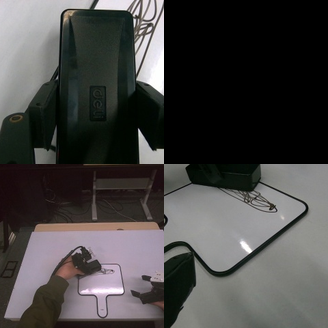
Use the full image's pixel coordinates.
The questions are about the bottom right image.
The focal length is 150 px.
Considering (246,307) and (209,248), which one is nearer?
(246,307)

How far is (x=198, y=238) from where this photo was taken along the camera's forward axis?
0.622 ft

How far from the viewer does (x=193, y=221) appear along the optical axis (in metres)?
0.212

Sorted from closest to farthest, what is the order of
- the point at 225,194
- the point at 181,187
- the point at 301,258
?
the point at 301,258 < the point at 225,194 < the point at 181,187

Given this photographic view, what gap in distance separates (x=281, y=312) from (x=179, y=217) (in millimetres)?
187

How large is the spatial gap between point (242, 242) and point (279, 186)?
0.455ft

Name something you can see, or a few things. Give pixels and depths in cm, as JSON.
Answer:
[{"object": "whiteboard", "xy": [218, 228], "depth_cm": 19.8}, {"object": "eraser", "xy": [226, 175], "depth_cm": 23.9}]

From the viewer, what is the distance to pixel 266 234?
18.2cm

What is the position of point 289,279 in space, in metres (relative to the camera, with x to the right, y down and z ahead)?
(0.043, 0.033, 0.146)

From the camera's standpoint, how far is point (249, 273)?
0.508 ft

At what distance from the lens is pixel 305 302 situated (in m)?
0.130

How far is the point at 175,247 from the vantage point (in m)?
0.187

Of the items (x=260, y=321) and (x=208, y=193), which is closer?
(x=260, y=321)

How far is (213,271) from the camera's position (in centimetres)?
15.7

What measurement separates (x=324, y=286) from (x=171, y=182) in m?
0.324

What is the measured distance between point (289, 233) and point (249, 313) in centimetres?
10.5

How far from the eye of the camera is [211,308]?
0.137m

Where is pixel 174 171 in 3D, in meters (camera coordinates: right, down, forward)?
(-0.160, -0.169, 0.337)
